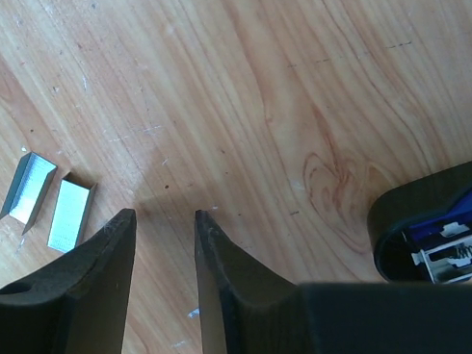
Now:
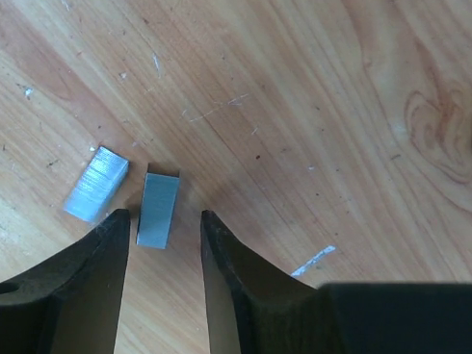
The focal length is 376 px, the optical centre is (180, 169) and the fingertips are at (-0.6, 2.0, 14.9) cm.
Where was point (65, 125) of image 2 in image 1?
[4, 123]
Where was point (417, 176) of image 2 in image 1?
[315, 236]
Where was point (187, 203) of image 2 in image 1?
[99, 216]
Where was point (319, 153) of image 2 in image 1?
[223, 194]
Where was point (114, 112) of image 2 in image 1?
[45, 119]
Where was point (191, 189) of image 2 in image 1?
[104, 204]
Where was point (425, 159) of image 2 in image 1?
[322, 220]
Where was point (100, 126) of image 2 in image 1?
[32, 130]
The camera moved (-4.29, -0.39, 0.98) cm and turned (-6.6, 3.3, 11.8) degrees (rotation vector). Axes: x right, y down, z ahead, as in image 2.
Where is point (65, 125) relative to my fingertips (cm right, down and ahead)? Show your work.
Match in image 1: (4, 123)
Lens distortion: small
With the camera's turn undone = (4, 123) rotated by (6.6, -3.3, -11.8) degrees = (-37, 118)
Disparity in x = -37 − 65 = -102 px
Pixels from centre = -37 − 180 = -217 px
Depth = (focal length × move right − pixels from centre × move ahead) / disparity = (376 × (-4.29) − (-217) × 0.98) / (-102) = (-1613.04 − (-212.66)) / (-102) = -1400.38 / (-102) = 13.7 cm
Right of the camera = (x − centre x) × depth / focal length = (65 − 180) × 13.7 / 376 = -4.2 cm
Down from the camera = (y − centre y) × depth / focal length = (125 − 169) × 13.7 / 376 = -1.6 cm
Offset = (right, down, depth) − fingertips = (-4.2, -1.6, 13.7) − (-0.6, 2.0, 14.9) = (-3.6, -3.6, -1.2) cm
Between the fingers? no
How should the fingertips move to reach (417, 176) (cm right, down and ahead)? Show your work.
Match in image 1: (315, 236)
Lens distortion: small
With the camera's turn undone = (315, 236) rotated by (6.6, -3.3, -11.8) degrees = (296, 166)
Disparity in x = 296 − 417 = -121 px
Pixels from centre = 296 − 180 = 116 px
Depth = (focal length × move right − pixels from centre × move ahead) / disparity = (376 × (-4.29) − 116 × 0.98) / (-121) = (-1613.04 − 113.68) / (-121) = -1726.72 / (-121) = 14.3 cm
Right of the camera ≈ 9.2 cm
Down from the camera ≈ 0.3 cm
Offset = (right, down, depth) − fingertips = (9.2, 0.3, 14.3) − (-0.6, 2.0, 14.9) = (9.8, -1.7, -0.6) cm
Between the fingers? no
